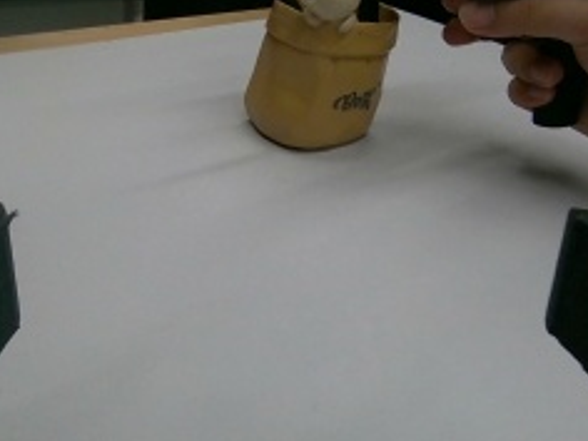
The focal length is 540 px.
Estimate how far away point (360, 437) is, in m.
0.17
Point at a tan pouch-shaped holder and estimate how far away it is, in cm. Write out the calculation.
Position in the image: (312, 93)
Opposite edges: (298, 149), (332, 24)
Apparent span = √((332 - 298)² + (149 - 24)²) = 130 px
True span ≈ 7.3 cm
Distance from the camera = focal length · true span / apparent span = 540 · 7.3 / 130 = 30.3 cm
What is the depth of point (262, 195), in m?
0.28
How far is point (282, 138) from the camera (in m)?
0.32
